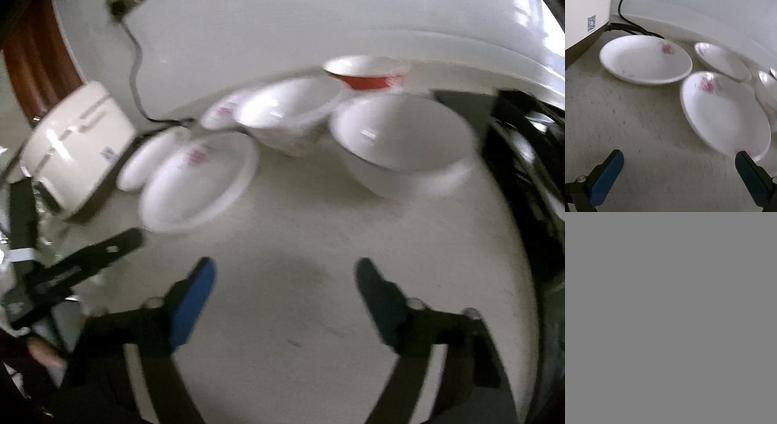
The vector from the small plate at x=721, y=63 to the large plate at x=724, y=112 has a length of 19.2 centimeters.
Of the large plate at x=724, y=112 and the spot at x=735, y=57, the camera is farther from the spot at x=735, y=57.
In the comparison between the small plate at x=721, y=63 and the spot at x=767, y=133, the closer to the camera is the spot at x=767, y=133.
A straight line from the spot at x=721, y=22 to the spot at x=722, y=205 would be 37.8 centimeters long.
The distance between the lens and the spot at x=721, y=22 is 28.0 centimeters.
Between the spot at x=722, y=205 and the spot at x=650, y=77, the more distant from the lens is the spot at x=650, y=77.
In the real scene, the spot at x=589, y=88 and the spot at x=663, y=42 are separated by 16.2 centimeters, point to point.
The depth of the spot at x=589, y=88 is 15.5 centimeters.
